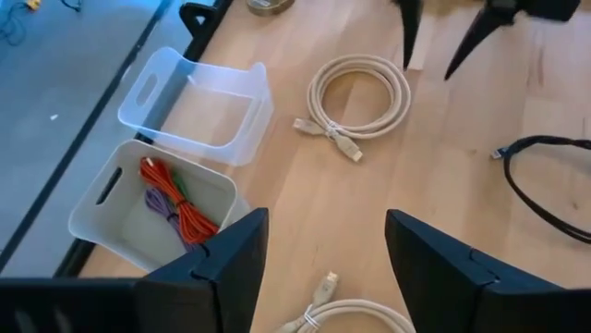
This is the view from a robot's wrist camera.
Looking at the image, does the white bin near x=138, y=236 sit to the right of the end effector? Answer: no
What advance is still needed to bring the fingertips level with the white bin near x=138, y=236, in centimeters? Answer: 27.3 centimeters
